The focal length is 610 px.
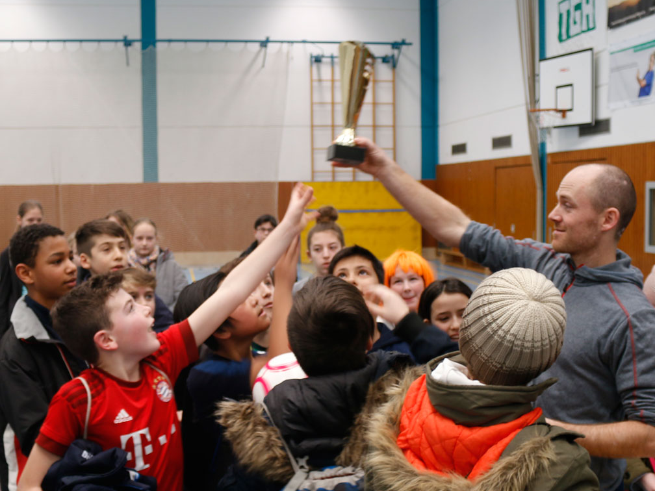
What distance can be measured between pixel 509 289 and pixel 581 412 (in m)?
0.86

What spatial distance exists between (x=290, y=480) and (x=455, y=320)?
138 centimetres

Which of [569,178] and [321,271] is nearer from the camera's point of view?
[569,178]

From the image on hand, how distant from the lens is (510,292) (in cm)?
114

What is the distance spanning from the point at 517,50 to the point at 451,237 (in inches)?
392

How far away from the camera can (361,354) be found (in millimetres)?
1619

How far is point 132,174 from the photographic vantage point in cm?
939

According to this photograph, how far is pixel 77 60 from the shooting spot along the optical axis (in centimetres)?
912

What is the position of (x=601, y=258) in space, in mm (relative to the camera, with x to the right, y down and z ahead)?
(858, 40, 1919)

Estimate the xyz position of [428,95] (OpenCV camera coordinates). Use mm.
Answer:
(2406, -3588, 14546)

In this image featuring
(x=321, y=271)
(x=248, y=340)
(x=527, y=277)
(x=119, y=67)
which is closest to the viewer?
(x=527, y=277)

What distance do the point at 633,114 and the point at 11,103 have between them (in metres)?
9.03

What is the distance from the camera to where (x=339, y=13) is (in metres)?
13.9

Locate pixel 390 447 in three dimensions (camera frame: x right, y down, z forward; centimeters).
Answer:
(13, 41, 122)

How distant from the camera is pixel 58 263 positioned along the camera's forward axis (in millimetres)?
2626

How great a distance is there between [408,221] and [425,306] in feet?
37.1

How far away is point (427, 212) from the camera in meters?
2.27

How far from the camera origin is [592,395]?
1773 millimetres

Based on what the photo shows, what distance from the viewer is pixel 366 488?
1305mm

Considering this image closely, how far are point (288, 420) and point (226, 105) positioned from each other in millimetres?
8697

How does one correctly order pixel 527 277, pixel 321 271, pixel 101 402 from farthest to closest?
1. pixel 321 271
2. pixel 101 402
3. pixel 527 277

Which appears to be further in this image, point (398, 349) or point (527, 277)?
point (398, 349)
